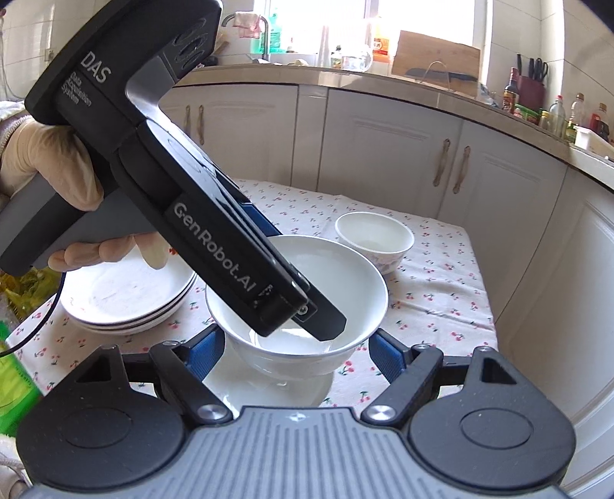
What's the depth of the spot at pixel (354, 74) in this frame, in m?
0.59

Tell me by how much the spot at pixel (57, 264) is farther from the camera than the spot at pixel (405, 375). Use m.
0.04

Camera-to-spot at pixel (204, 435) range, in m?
0.05

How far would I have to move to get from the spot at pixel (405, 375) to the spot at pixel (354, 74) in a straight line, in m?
0.73

